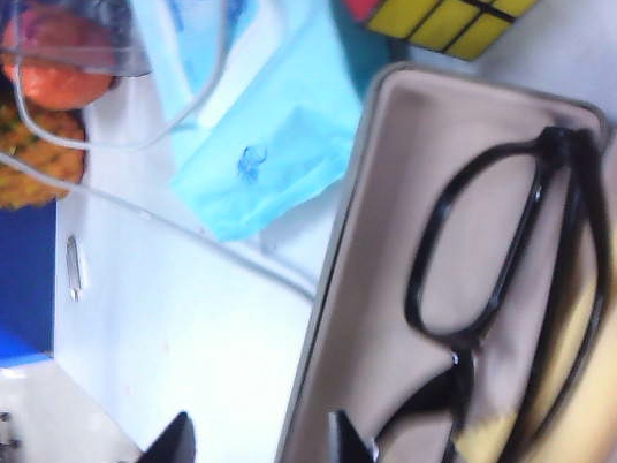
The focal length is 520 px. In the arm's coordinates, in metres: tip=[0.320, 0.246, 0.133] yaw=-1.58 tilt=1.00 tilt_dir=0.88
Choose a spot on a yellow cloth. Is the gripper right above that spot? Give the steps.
Yellow cloth: at (580, 394)
Spot straight below the gripper: (532, 341)
Offset right in the image ~ 0.023 m
Offset up in the image ~ -0.006 m
Image right, in the arm's axes = (cos(yaw), sin(yaw)) = (cos(-1.58), sin(-1.58)) = (-0.009, -1.000)
Image up, in the arm's axes = (-sin(yaw), cos(yaw)) = (1.000, -0.009)
Move = offset right * image right + offset up * image up = 0.023 * (-0.009, -1.000) + (-0.006) * (1.000, -0.009) = (-0.006, -0.023) m
Goal = tip + move = (0.320, 0.246) + (-0.006, -0.023) = (0.314, 0.223) m
Length of the move = sqrt((-0.006)**2 + (-0.023)**2) = 0.024 m
Lined up (within 0.02 m)? 0.024 >= 0.02, so no
